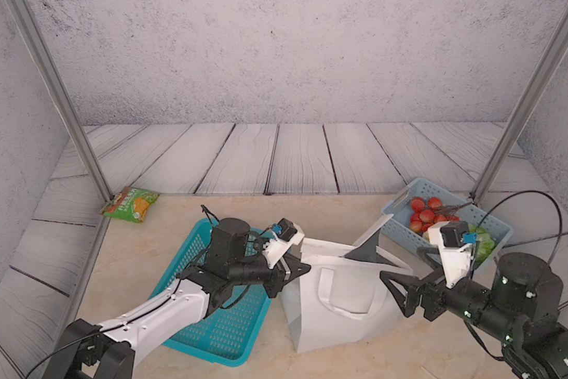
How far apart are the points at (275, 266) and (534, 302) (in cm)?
40.2
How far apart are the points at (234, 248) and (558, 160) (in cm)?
81.6
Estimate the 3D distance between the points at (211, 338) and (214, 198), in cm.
47.7
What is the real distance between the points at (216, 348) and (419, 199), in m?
0.728
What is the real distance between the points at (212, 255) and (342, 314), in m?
0.317
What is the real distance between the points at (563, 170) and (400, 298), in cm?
62.1
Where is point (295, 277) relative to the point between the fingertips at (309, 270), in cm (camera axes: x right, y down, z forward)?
-3.1, 1.4, -1.7
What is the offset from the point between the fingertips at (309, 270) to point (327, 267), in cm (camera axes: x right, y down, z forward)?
3.8, -0.4, 0.9
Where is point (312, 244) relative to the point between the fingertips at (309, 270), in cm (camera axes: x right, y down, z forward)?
0.2, -5.4, -3.8
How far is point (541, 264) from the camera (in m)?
0.485
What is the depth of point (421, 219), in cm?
112.1
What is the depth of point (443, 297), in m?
0.579
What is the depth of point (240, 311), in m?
0.983
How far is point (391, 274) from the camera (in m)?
0.617
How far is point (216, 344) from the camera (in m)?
0.924
